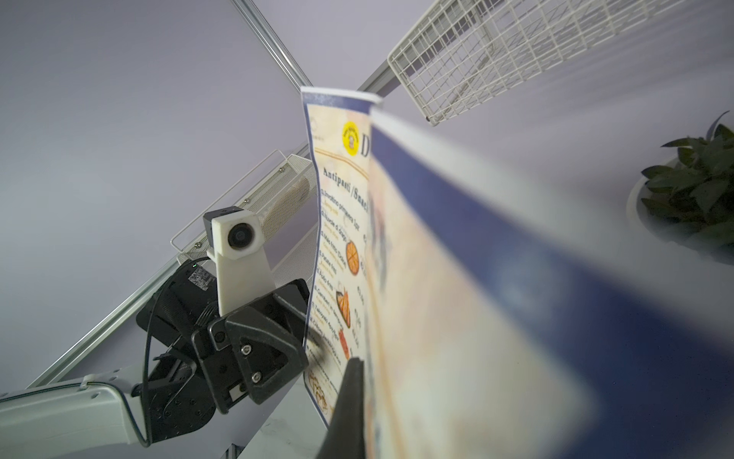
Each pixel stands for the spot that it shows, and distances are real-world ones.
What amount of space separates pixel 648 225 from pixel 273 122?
0.71 metres

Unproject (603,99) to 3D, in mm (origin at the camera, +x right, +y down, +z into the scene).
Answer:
(288, -139, 307)

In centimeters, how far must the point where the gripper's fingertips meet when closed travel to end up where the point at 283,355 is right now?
13.4

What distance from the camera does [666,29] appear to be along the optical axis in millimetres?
243

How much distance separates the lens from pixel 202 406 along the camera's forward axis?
26.2cm

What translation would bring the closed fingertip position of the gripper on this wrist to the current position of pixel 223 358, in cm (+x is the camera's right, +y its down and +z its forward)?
(-11.3, 5.0, 11.2)

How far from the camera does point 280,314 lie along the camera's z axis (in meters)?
0.22

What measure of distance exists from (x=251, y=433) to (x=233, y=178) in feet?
2.01

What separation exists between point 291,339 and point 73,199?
64.2 centimetres

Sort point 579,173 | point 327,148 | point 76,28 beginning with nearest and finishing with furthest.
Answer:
point 327,148 < point 579,173 < point 76,28

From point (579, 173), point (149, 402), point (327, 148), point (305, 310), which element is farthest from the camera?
point (579, 173)

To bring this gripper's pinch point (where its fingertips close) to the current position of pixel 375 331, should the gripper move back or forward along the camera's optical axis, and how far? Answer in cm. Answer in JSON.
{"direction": "back", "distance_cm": 3.0}

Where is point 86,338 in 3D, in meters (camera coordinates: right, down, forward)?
(-0.548, 0.211, 0.510)

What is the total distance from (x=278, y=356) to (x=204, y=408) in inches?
5.35

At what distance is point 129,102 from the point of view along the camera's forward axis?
0.55 m

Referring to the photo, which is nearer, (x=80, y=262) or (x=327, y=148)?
(x=327, y=148)

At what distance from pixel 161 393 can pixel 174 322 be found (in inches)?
2.69

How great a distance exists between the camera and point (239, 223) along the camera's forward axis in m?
0.21

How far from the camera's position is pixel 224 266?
0.21m

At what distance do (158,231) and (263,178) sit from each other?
0.25m

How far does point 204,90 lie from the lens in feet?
2.01

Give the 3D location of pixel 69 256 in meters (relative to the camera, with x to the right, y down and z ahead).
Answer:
(-0.581, 0.060, 0.509)

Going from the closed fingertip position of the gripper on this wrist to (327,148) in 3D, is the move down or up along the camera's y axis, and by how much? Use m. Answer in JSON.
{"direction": "up", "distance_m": 0.075}

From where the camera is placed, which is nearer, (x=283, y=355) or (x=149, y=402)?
(x=283, y=355)

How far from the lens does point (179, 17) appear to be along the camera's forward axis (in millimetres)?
589

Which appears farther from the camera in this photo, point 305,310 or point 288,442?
point 288,442

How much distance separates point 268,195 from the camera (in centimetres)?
65.1
